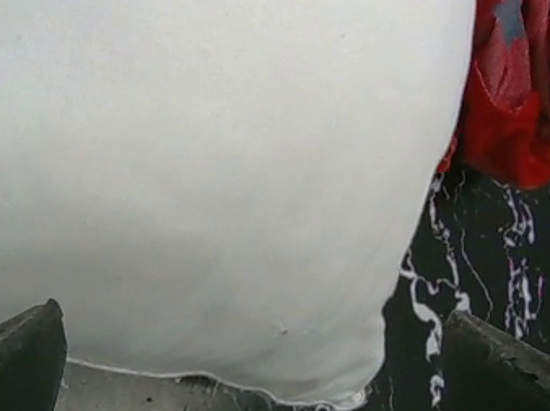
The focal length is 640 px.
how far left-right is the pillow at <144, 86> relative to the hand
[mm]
left: 31 millimeters
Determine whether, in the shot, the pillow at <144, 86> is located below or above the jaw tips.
above
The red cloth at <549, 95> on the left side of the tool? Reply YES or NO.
NO
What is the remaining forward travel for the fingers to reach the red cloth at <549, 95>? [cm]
29.6 centimeters
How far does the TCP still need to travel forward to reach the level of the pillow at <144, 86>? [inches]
2.7 inches
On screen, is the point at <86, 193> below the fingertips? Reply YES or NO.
NO
